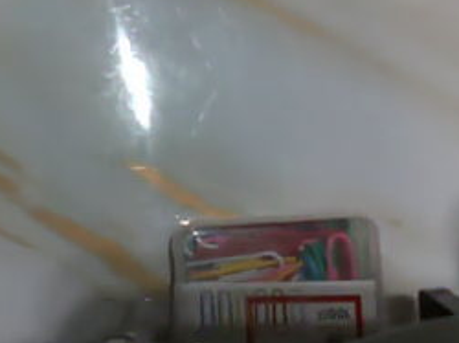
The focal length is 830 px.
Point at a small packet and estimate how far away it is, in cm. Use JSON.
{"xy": [274, 276], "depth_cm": 20.7}
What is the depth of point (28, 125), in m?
0.232
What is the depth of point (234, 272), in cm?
20.8
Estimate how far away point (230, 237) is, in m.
0.215
